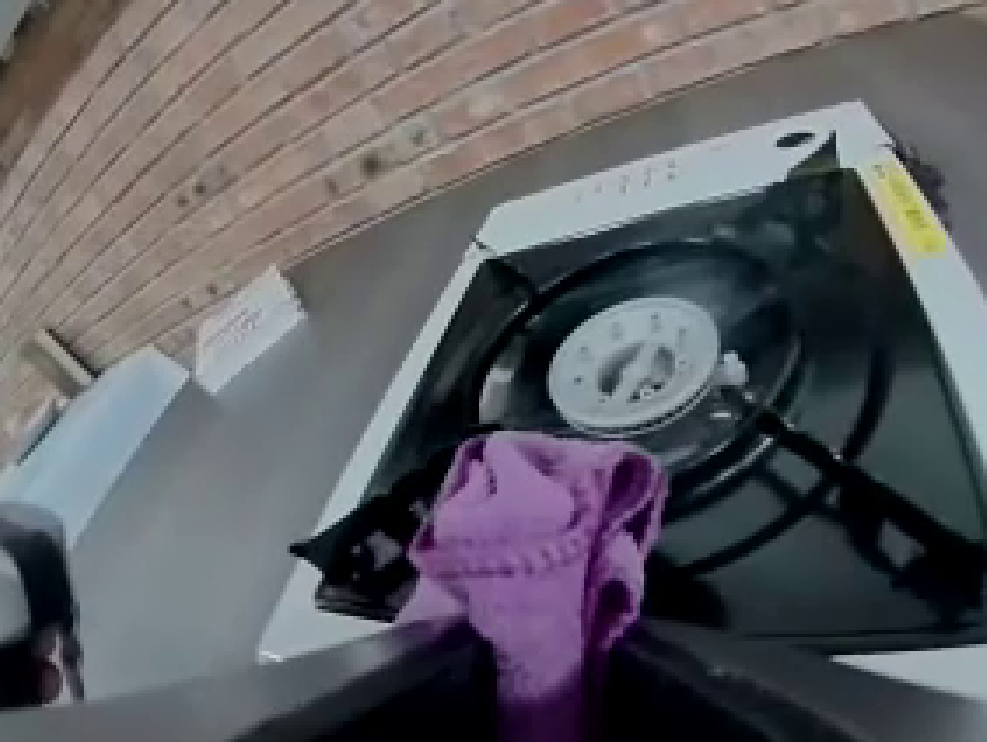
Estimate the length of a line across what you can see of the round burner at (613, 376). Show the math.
Actual size ~ 6.7 cm
Endpoints: (554, 403), (717, 330)
Size in the image = sqrt((717 - 554)**2 + (403 - 330)**2) = 179 px
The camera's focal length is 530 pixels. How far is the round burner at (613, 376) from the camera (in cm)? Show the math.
Depth = focal length * actual size / size in the image = 530 * 6.7 / 179 = 19.8 cm
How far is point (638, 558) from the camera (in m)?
0.11
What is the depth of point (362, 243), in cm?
80.3
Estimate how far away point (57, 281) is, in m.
1.07
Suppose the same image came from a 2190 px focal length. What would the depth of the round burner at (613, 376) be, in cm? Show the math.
Depth = focal length * actual size / size in the image = 2190 * 6.7 / 179 = 82.0 cm
